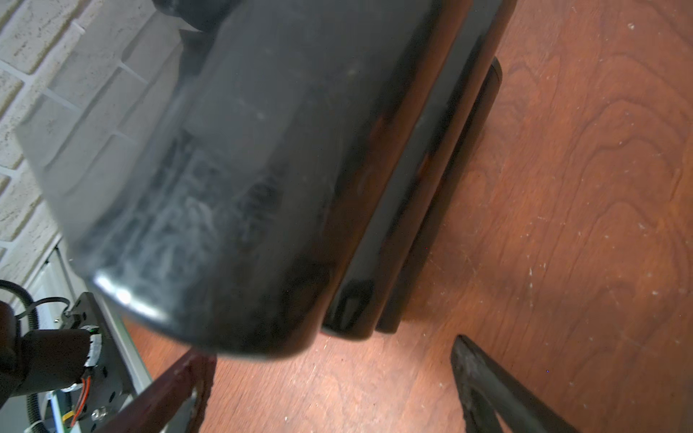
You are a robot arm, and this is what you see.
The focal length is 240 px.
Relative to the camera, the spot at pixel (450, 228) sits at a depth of 18.9 cm.
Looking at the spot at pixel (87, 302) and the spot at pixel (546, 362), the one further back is the spot at pixel (87, 302).
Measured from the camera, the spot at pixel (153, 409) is 6.1 cm away.
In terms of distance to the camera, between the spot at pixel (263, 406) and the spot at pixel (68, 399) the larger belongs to the spot at pixel (68, 399).
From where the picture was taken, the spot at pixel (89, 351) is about 30.5 cm away.
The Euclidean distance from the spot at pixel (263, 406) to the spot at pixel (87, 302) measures 32.1 cm.
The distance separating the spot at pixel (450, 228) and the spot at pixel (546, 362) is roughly 9.1 cm.
